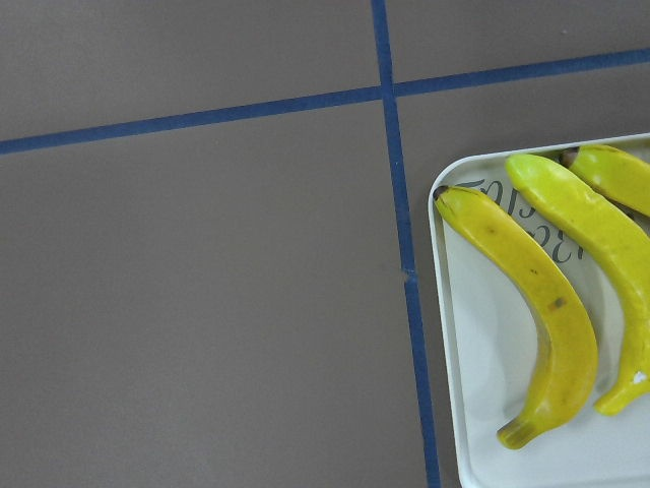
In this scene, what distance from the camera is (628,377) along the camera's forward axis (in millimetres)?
335

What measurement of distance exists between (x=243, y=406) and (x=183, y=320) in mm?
81

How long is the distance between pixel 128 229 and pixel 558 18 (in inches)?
13.74

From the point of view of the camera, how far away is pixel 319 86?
1.132ft

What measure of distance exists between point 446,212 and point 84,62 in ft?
0.95

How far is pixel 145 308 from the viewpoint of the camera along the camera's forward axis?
366 millimetres

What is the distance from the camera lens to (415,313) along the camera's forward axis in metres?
0.35

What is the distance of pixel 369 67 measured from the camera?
0.34 meters

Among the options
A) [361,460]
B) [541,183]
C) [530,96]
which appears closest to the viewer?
[541,183]

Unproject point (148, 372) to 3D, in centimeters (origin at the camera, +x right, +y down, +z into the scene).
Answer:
(-13.8, 9.9, 37.0)

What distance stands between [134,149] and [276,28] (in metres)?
0.14

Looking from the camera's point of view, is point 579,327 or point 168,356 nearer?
point 579,327

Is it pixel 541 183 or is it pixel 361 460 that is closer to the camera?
pixel 541 183

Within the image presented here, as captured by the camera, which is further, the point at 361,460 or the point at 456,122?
the point at 361,460

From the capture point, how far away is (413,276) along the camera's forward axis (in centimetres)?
35.3

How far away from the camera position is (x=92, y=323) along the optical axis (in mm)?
370

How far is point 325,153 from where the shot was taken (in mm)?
349

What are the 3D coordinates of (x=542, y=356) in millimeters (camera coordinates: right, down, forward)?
(157, 79, 341)

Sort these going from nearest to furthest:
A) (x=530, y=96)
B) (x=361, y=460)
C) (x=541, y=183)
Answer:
1. (x=541, y=183)
2. (x=530, y=96)
3. (x=361, y=460)

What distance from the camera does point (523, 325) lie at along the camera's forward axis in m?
0.35

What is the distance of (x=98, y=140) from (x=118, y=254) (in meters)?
0.09

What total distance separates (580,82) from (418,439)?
0.944ft

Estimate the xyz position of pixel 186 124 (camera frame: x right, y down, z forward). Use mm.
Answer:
(-104, -91, 353)
